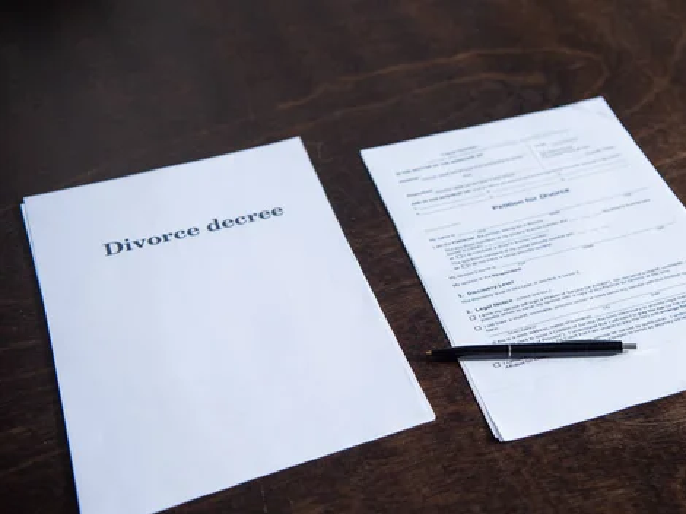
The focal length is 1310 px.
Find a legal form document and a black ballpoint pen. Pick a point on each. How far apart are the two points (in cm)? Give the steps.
Legal form document: pixel (568, 265), depth ≈ 92.6 cm
Black ballpoint pen: pixel (532, 351), depth ≈ 86.8 cm
Offset in the image plane ≈ 6.6 cm
Depth offset = 92.6 - 86.8 = 5.8 cm
Straight-line distance = √(offset in the image plane² + depth offset²) = √(6.6² + 5.8²) = 8.8 cm
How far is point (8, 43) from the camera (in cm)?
105.9
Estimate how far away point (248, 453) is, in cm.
81.7
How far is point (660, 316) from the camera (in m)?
0.897
